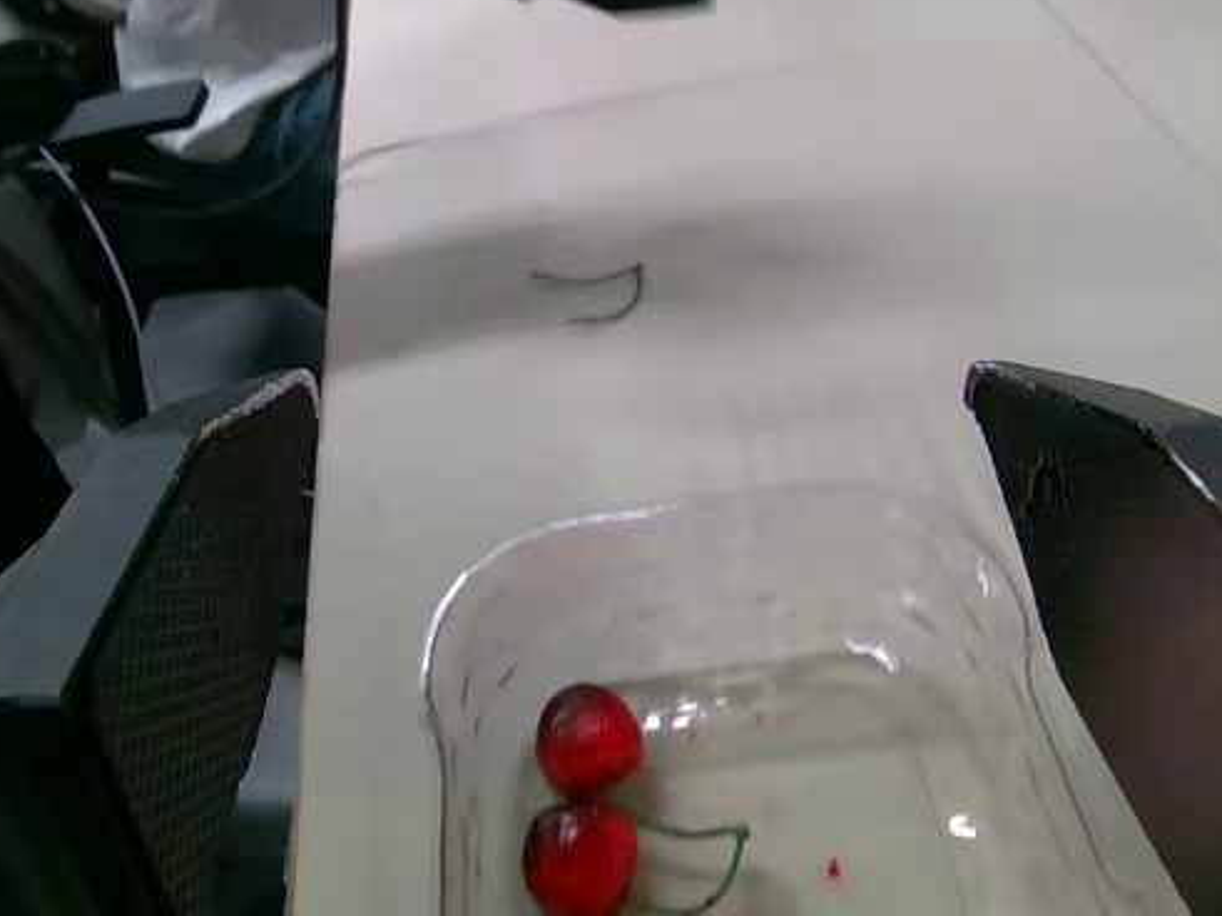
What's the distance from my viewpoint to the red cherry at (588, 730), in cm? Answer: Approximately 27.5 cm
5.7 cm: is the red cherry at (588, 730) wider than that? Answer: No
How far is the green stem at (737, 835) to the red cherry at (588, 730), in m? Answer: Approximately 0.052 m
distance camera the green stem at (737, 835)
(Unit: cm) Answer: Approximately 27.4 cm
